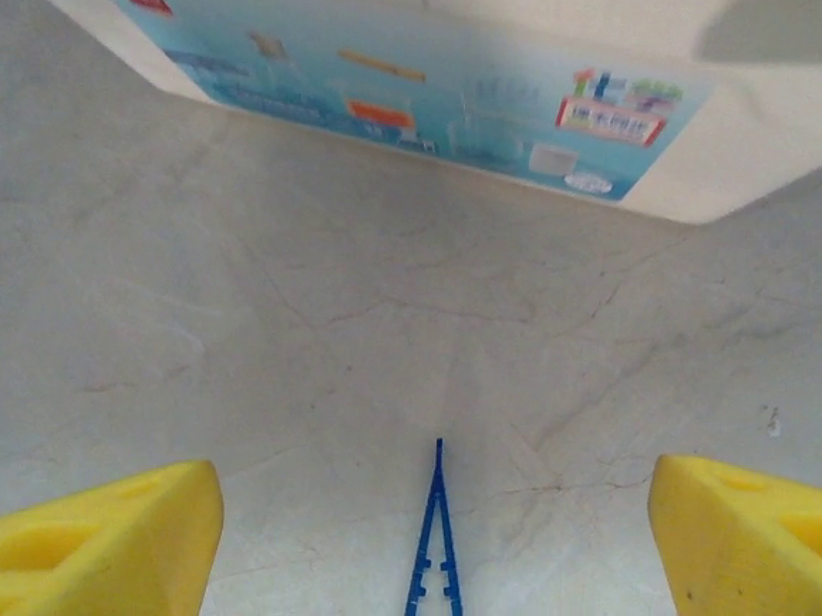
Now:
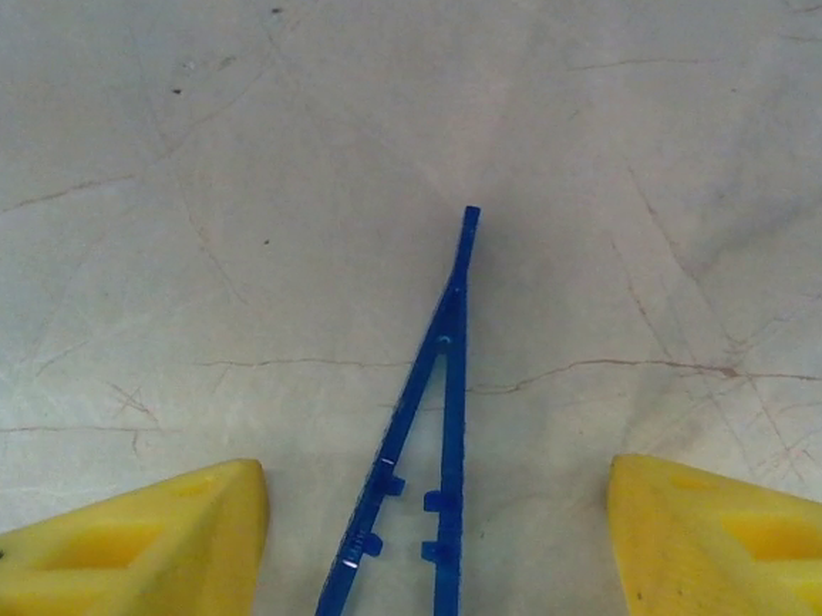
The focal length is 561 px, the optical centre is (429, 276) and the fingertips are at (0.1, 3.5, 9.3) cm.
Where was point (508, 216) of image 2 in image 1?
[454, 436]
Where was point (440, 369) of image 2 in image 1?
[437, 507]
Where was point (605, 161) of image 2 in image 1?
[490, 407]
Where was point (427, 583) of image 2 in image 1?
[448, 607]
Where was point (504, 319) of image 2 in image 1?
[459, 481]
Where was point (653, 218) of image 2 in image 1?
[513, 428]
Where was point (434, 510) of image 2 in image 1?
[445, 570]
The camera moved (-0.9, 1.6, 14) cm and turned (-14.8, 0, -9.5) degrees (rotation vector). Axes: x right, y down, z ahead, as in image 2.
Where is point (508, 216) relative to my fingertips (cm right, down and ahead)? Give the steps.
In image 1: (454, 436)
Lens distortion: small
Corrected for the turn = (454, 436) rotated by (14.8, 0, 9.5) degrees = (439, 289)
Disparity in y = 289 - 216 = 73 px
Pixels from centre = 289 - 276 = 13 px
Depth = (focal length * move down - pixels from centre * move ahead) / disparity = (561 * 1.6 - 13 * 14) / 73 = (897.6 - 182) / 73 = 715.6 / 73 = 9.8 cm
Right of the camera = (x - centre x) * depth / focal length = (508 - 429) * 9.8 / 561 = 1.4 cm
Down from the camera = (y - centre y) * depth / focal length = (216 - 276) * 9.8 / 561 = -1.0 cm
From the fingertips = (right, down, depth) - fingertips = (1.4, -1.0, 9.8) - (0.1, 3.5, 9.3) = (1.3, -4.5, 0.5) cm
Between the fingers? no
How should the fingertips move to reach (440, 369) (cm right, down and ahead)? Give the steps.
In image 1: (437, 507)
Lens distortion: small, but the parallax is too slight for a reliable depth
Estimated depth ~ 9.3 cm
Right of the camera = (x - centre x) * depth / focal length = (440 - 429) * 9.3 / 561 = 0.2 cm
Down from the camera = (y - centre y) * depth / focal length = (369 - 276) * 9.3 / 561 = 1.5 cm
From the fingertips = (right, down, depth) - fingertips = (0.2, 1.5, 9.3) - (0.1, 3.5, 9.3) = (0.1, -2.0, 0.0) cm
Between the fingers? maybe
